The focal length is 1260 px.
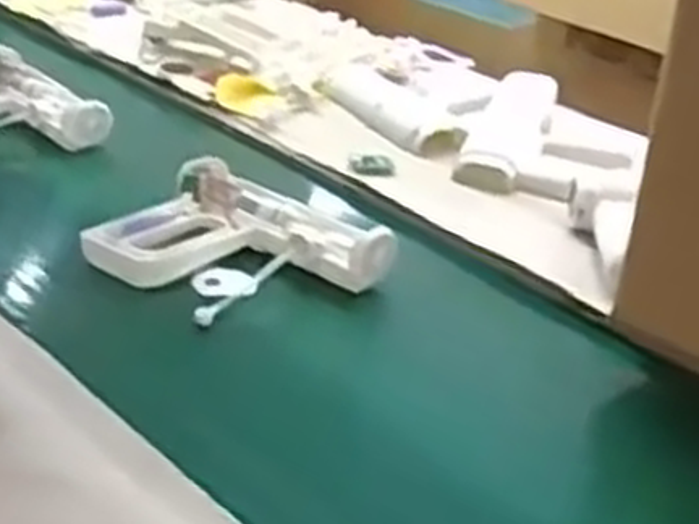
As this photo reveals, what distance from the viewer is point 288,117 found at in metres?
1.383

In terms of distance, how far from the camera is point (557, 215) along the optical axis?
1.185 m

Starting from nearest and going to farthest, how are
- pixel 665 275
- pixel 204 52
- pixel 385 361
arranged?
1. pixel 665 275
2. pixel 385 361
3. pixel 204 52

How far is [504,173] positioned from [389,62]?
323 mm

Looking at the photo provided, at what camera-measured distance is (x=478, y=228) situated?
1179 mm

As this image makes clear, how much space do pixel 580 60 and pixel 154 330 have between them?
1.221m

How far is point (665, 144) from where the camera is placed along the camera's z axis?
0.887 meters

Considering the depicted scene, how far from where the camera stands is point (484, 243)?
1.150 meters

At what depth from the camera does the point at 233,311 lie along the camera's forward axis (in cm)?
100.7

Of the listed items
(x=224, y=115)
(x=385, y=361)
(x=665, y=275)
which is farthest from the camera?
(x=224, y=115)

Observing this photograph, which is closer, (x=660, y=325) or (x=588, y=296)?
(x=660, y=325)

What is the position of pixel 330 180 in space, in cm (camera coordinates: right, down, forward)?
(-1.9, -8.2, 125.8)

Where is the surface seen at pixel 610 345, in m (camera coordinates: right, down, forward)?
(0.209, 0.067, 1.037)

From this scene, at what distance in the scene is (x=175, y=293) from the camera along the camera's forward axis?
104.0 cm

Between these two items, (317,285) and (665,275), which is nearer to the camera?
(665,275)

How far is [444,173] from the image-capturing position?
4.152 feet

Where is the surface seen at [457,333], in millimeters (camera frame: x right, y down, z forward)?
(86, 58, 1028)

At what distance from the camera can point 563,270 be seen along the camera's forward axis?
1.096 meters

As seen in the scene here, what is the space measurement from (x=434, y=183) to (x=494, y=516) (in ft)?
1.396

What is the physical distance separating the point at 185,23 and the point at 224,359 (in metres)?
0.673

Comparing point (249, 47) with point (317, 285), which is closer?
point (317, 285)

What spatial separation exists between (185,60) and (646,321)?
77.4cm

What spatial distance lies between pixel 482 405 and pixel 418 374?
5.5 cm
